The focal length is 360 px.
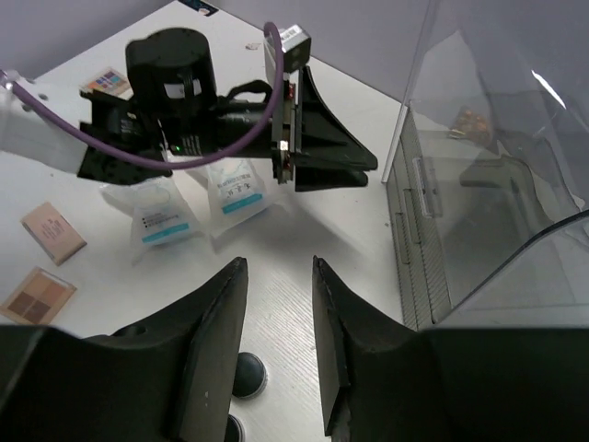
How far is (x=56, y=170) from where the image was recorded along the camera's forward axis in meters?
0.58

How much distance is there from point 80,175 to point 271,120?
187mm

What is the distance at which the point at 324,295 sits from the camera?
10.6cm

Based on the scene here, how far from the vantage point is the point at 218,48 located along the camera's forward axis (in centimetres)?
72.5

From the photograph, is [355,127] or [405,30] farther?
[355,127]

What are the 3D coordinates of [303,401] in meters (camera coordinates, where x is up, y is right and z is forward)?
(-0.195, 0.009, 0.400)

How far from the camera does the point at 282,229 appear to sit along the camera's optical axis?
51.1 centimetres

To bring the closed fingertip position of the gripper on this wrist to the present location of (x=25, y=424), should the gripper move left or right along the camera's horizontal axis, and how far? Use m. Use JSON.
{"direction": "left", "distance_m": 0.018}

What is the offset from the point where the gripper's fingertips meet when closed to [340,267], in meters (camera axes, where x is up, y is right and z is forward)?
(-0.038, 0.068, 0.329)

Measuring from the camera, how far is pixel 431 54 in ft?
1.18

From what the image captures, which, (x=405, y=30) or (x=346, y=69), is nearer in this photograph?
(x=405, y=30)

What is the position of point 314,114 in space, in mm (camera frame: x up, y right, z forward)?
(108, 19, 349)

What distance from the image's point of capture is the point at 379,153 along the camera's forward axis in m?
0.57

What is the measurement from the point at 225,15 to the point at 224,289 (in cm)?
84.4

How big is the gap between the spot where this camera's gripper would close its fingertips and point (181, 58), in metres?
0.22

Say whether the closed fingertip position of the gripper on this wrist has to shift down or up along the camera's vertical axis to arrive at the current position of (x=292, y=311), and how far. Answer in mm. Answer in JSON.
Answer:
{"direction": "down", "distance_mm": 90}

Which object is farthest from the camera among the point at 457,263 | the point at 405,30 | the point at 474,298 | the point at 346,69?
the point at 346,69

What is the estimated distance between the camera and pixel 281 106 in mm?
332

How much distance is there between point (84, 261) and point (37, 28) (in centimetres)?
52.1

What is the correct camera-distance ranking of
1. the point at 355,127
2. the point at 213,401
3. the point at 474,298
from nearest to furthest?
the point at 213,401 → the point at 474,298 → the point at 355,127

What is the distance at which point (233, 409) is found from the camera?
0.40m

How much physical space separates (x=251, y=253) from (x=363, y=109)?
1.070 feet

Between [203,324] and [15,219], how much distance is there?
1.992 ft

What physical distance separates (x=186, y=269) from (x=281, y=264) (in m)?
0.13

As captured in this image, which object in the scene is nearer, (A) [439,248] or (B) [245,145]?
(A) [439,248]

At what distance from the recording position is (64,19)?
0.72 meters

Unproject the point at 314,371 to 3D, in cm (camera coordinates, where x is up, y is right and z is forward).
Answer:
(-16.7, 2.3, 41.4)
